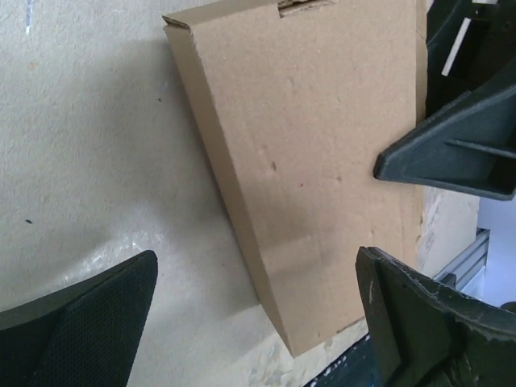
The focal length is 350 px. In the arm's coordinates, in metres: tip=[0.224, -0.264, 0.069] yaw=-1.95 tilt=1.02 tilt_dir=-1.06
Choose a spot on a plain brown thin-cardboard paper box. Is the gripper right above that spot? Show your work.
Plain brown thin-cardboard paper box: pixel (297, 70)
Where the gripper would land: (186, 231)
Gap right in the picture ≈ 0.003 m
Gap up in the picture ≈ 0.073 m
Picture right, in the arm's axes = (cos(yaw), sin(yaw)) = (cos(-1.95), sin(-1.95)) = (-0.370, -0.929)
Picture up, in the arm's axes = (-sin(yaw), cos(yaw)) = (0.929, -0.370)
Move = gap right × picture right + gap up × picture up = 0.003 × (-0.370, -0.929) + 0.073 × (0.929, -0.370) = (0.067, -0.030) m
New position = tip + move = (0.224, -0.264) + (0.067, -0.030) = (0.291, -0.294) m
Distance to move = √(0.067² + (-0.030)²) = 0.073 m
Lined up (within 0.02 m)? 0.073 ≥ 0.02, so no
